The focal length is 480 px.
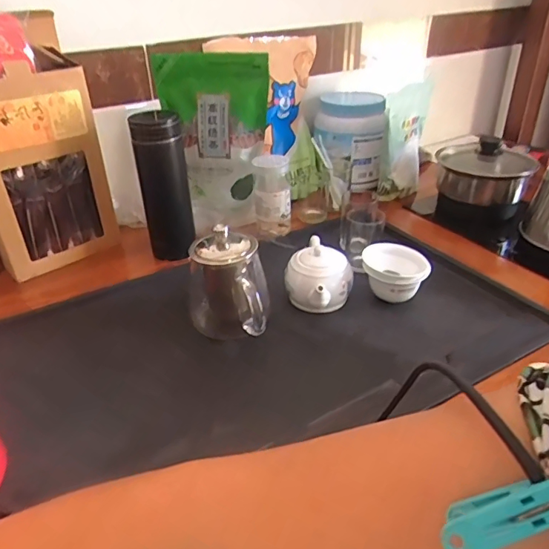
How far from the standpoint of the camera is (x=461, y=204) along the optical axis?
0.652 meters

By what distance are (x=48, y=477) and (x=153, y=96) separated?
1.589ft

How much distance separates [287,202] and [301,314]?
0.164 m

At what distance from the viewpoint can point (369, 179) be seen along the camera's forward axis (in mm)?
705

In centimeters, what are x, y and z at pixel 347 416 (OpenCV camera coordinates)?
(7.1, 13.9, 47.2)

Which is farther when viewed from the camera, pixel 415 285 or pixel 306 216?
pixel 306 216

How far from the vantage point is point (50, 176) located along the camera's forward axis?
2.001 ft

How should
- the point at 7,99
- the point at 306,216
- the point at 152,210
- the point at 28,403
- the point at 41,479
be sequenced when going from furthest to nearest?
the point at 306,216, the point at 152,210, the point at 7,99, the point at 28,403, the point at 41,479

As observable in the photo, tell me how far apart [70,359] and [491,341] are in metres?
0.460

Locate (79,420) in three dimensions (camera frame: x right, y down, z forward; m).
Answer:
(-0.186, 0.139, 0.462)

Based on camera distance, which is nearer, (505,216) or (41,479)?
(41,479)

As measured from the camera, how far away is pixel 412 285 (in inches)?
21.45

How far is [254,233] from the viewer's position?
2.268ft

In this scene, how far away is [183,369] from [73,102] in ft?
1.139

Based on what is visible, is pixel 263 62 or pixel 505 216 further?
pixel 505 216

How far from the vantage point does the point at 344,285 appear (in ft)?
1.828

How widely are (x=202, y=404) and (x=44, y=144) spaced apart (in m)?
0.372

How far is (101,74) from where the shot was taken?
64.3 cm

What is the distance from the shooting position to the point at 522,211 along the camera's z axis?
65.6 centimetres

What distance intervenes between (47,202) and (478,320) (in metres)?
0.548

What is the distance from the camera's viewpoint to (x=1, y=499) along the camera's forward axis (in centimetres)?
39.3

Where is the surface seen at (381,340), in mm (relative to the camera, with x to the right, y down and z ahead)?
(121, 74, 544)

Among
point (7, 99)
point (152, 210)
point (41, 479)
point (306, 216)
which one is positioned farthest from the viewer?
point (306, 216)
